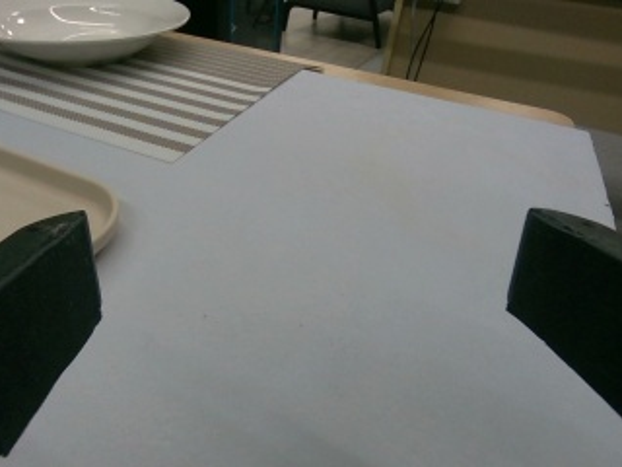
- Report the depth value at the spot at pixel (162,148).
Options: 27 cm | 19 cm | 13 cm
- 27 cm
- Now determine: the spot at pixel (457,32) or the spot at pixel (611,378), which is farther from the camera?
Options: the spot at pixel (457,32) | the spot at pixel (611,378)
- the spot at pixel (457,32)
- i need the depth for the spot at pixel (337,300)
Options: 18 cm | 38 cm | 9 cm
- 18 cm
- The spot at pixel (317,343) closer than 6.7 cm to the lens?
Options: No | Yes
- No
